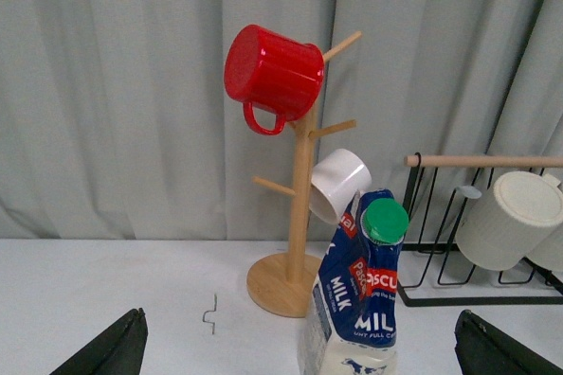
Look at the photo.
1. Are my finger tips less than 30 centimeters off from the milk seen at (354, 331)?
Yes.
